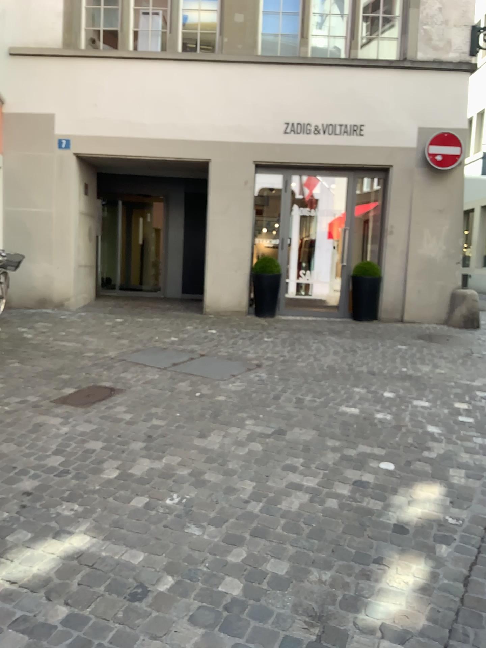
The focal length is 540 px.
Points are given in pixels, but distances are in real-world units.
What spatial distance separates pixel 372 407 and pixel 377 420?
29 cm

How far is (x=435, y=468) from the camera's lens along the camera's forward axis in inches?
126

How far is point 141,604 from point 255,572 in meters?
0.47

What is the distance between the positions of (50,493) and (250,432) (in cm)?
138

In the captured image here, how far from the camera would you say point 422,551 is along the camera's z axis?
238 centimetres

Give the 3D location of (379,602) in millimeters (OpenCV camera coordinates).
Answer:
(508, 1050, 2033)

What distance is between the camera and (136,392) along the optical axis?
4.51 metres

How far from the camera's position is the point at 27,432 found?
3.56 metres

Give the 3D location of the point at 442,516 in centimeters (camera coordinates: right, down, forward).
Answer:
(98, 96, 268)

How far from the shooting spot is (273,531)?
2484 mm

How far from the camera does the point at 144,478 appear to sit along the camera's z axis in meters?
2.95

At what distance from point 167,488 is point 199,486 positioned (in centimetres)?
17

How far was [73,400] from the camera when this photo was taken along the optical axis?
4230 mm

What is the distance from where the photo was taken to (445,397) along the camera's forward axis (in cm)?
452

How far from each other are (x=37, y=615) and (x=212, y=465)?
1346mm

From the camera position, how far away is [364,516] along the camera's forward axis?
2645 mm

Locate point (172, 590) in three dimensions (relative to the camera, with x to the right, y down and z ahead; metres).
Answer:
(-0.27, 1.02, 2.07)
